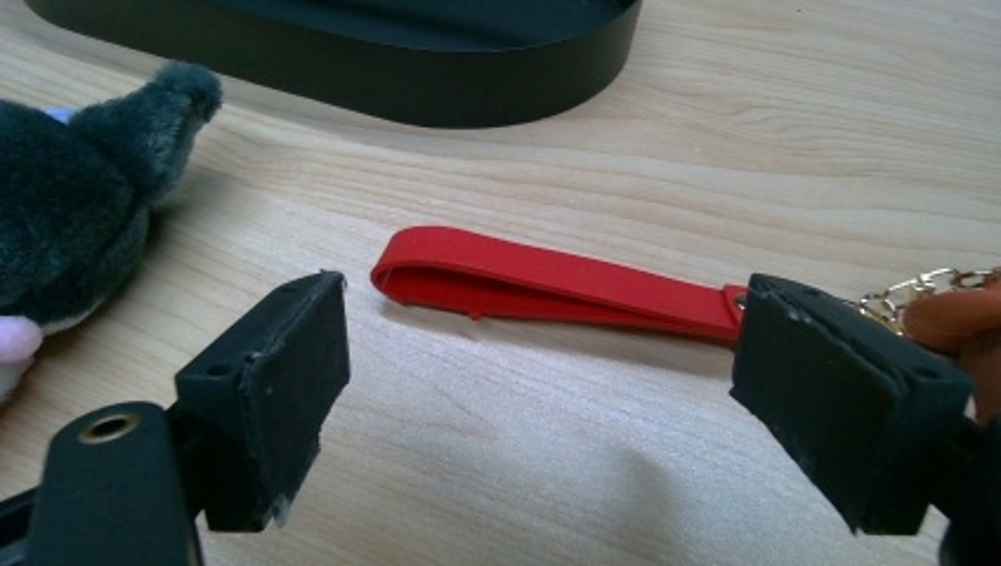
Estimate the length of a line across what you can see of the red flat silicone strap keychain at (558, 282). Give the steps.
Real size ~ 1.8 cm
Opposite edges: (551, 320), (565, 253)
Apparent size = sqrt((565 - 551)**2 + (320 - 253)**2) = 68 px
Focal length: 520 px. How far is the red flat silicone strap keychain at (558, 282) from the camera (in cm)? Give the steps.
Depth = focal length * real size / apparent size = 520 * 1.8 / 68 = 13.8 cm
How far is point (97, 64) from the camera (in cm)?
20.1
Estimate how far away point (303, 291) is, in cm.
8.3
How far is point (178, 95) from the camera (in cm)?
14.0
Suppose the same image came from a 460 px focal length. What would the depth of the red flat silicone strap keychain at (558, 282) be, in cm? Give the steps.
Depth = focal length * real size / apparent size = 460 * 1.8 / 68 = 12.2 cm
